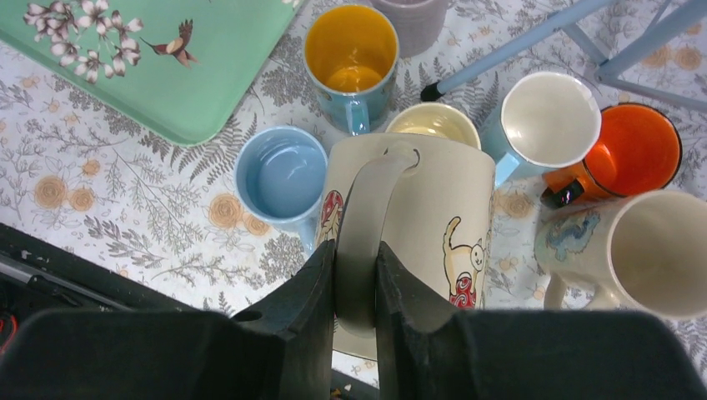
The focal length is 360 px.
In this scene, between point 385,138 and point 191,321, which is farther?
point 385,138

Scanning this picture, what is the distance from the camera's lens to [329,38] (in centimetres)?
33.7

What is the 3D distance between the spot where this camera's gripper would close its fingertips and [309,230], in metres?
0.188

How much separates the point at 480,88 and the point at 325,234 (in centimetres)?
31.5

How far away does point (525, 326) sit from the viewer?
0.033 m

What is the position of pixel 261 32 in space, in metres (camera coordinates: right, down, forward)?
(-0.115, -0.206, 0.432)

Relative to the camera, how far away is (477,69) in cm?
34.6

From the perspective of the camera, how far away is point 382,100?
1.101ft

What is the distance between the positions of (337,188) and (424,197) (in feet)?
0.165

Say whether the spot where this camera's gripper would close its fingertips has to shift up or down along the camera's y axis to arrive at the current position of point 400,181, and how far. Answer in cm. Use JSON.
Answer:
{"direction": "up", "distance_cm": 2.9}

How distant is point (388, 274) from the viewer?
0.103m

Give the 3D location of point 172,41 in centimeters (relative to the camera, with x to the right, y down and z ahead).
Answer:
(-22.4, -19.8, 43.5)

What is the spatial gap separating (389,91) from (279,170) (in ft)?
0.509

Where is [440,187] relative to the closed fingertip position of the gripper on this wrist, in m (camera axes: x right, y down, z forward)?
(0.040, -0.026, 0.021)

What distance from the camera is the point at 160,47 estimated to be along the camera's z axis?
43.5 cm

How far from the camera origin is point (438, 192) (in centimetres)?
17.0

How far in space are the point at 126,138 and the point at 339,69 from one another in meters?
0.269

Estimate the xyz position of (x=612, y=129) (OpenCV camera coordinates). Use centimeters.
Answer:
(24.9, -7.3, 34.8)

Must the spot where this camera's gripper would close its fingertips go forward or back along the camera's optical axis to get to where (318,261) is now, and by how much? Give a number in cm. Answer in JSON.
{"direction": "back", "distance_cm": 3.4}

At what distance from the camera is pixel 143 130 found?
429 millimetres

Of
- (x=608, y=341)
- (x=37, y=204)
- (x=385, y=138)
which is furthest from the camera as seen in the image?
(x=37, y=204)

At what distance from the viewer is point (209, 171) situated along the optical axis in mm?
420

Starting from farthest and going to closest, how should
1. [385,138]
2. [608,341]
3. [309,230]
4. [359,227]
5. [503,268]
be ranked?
[503,268], [309,230], [385,138], [359,227], [608,341]

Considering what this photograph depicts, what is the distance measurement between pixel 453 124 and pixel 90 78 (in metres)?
0.433

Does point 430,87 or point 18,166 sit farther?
point 18,166

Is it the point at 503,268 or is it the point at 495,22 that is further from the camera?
the point at 495,22

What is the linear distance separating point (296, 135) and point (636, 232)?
1.015ft
